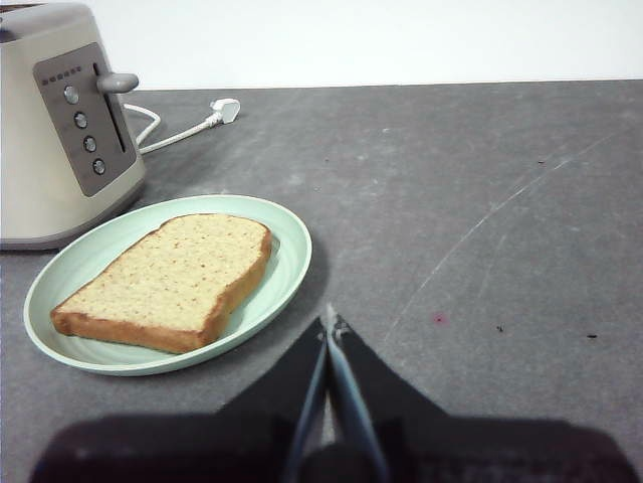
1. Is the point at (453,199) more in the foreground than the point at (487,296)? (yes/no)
no
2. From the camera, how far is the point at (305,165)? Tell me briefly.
51 cm.
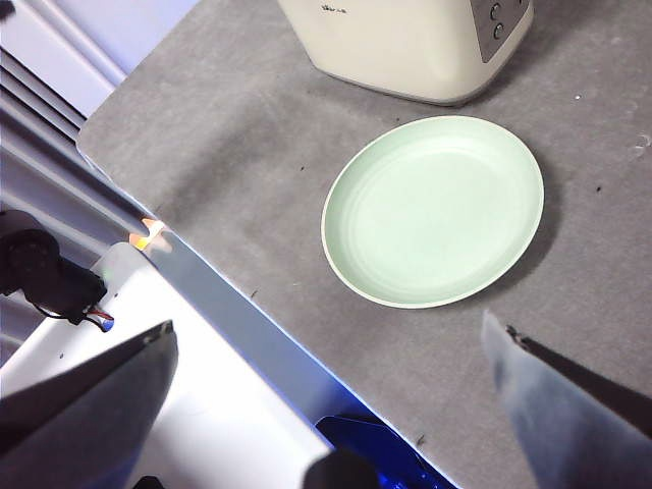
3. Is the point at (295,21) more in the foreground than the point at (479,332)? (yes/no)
no
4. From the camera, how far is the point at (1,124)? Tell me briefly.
129 cm.
